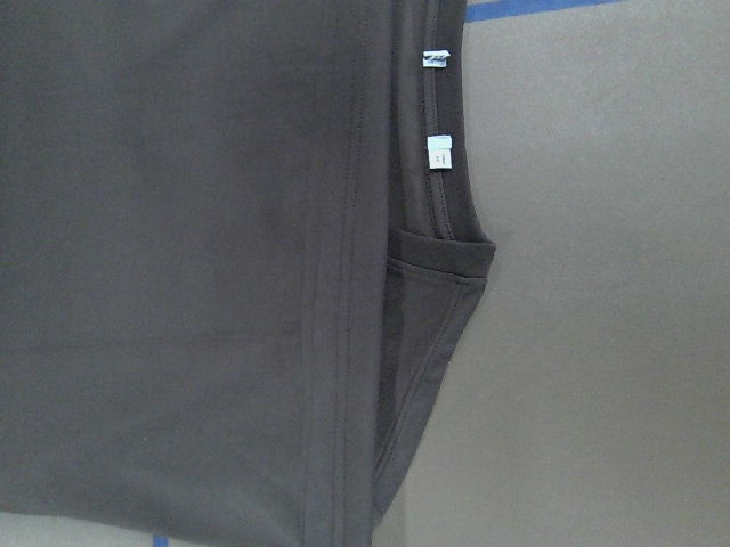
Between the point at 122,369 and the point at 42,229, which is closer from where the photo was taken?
the point at 122,369

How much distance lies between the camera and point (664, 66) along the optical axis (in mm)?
268

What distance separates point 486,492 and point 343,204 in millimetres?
171

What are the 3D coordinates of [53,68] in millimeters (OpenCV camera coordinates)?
(-211, -137, 353)

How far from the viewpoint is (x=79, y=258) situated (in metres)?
0.336

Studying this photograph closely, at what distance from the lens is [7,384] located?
340 millimetres

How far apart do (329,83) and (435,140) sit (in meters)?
0.072

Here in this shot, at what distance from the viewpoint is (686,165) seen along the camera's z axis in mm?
261

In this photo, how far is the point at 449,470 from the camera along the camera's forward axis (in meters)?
0.274

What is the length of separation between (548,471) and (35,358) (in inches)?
12.36

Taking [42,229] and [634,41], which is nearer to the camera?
[634,41]

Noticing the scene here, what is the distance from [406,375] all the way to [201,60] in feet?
0.752

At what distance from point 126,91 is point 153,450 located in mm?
225

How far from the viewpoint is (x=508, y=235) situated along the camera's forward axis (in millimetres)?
278

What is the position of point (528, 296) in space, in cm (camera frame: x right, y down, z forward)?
(8.4, 1.3, 27.3)

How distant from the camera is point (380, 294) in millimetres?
289

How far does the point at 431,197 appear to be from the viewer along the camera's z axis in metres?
0.288

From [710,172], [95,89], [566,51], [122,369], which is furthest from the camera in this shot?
[95,89]

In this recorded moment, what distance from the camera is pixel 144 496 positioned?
311 millimetres

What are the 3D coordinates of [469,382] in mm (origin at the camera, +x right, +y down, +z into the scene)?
(54, 58, 276)

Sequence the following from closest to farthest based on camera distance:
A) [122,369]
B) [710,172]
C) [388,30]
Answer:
[710,172] < [388,30] < [122,369]

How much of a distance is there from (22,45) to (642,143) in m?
0.399

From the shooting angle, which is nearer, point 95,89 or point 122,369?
point 122,369
